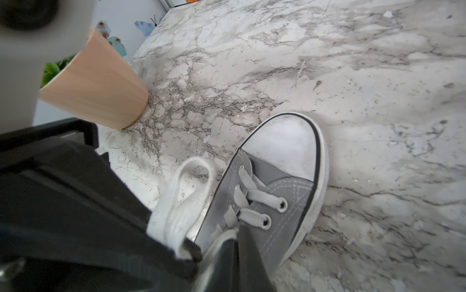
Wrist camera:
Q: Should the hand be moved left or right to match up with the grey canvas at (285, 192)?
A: right
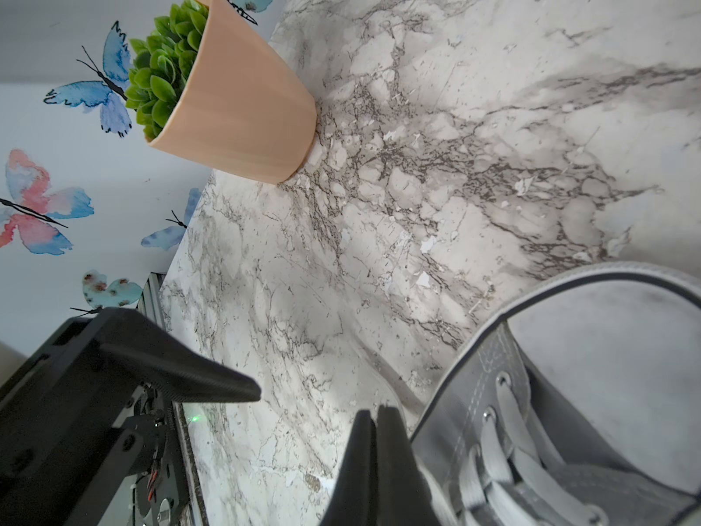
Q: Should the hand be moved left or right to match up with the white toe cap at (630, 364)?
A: right
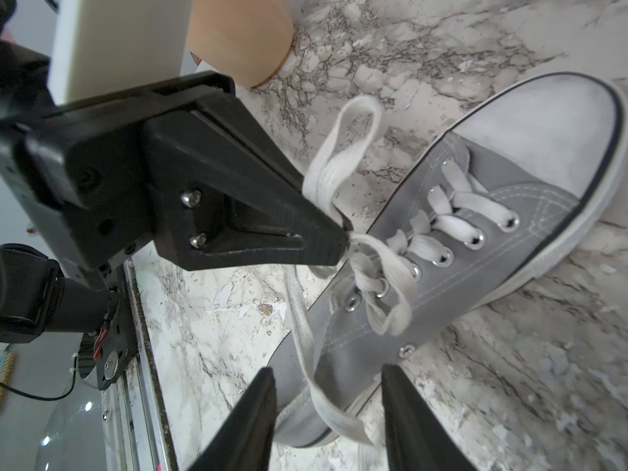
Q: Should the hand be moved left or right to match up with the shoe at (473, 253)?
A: right
